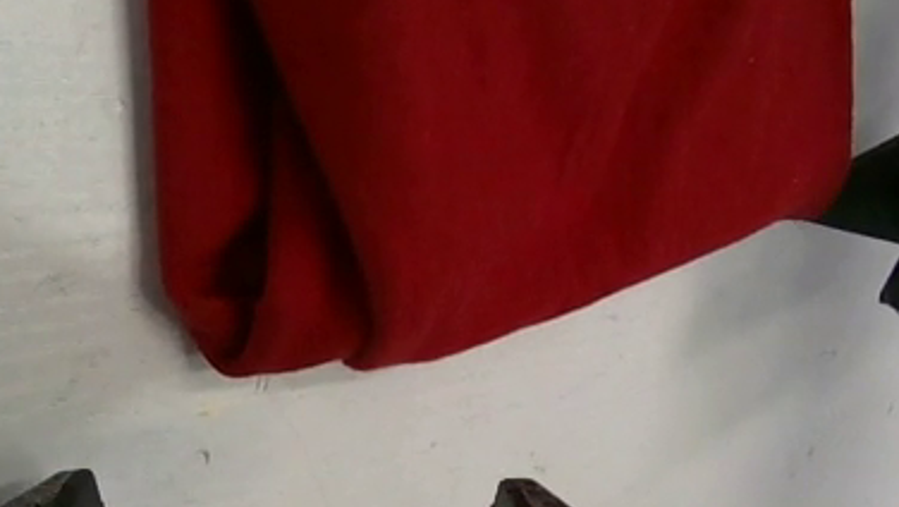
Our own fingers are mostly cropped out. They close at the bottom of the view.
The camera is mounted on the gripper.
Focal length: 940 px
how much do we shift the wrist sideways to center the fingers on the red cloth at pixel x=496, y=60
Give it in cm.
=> right 3.6 cm
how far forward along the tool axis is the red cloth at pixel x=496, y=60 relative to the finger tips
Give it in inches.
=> 2.9 in
